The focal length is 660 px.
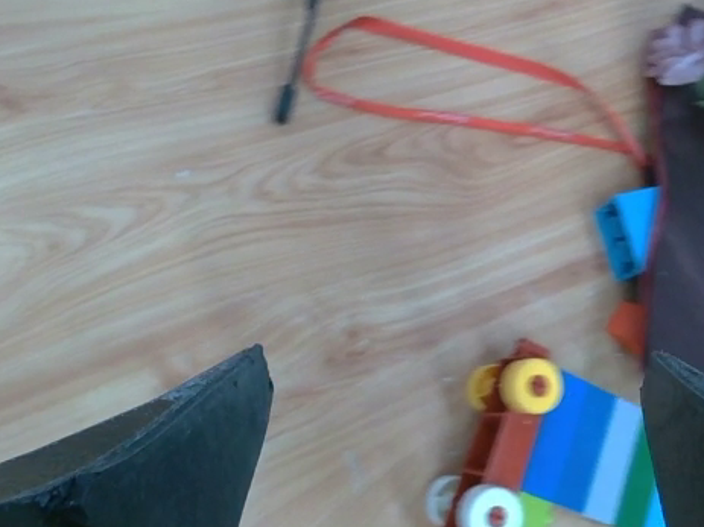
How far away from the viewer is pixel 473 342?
0.37 metres

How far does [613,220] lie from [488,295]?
0.09 m

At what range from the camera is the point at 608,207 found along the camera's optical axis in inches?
15.20

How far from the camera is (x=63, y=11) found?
0.40m

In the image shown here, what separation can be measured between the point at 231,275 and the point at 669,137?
28.3 cm

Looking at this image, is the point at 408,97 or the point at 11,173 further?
the point at 408,97

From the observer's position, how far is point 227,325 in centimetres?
36.0

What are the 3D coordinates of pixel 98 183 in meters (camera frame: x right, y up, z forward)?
(-0.131, 0.042, 0.373)

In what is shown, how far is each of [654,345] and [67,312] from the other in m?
0.31

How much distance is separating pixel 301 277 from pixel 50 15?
0.654ft

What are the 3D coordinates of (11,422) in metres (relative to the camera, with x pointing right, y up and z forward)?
(-0.159, -0.076, 0.338)

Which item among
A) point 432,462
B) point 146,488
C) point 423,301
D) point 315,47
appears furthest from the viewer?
point 315,47

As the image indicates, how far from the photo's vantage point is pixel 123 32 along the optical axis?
1.304ft

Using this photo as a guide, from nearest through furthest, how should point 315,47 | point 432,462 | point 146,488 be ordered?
point 146,488 → point 432,462 → point 315,47

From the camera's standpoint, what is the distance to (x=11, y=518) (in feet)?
0.22

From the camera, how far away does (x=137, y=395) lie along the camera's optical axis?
0.35m

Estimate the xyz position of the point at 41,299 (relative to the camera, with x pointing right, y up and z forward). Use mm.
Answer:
(-152, -19, 355)

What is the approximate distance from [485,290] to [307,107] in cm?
15.0

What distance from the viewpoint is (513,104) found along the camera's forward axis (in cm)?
41.2

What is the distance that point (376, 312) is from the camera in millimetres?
369

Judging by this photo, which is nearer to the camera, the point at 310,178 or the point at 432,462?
the point at 432,462

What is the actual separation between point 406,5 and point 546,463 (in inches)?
11.51
